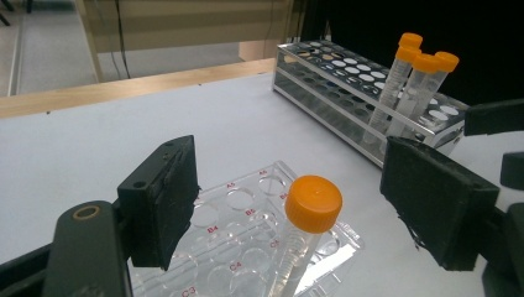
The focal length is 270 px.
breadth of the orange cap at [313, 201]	0.019 meters
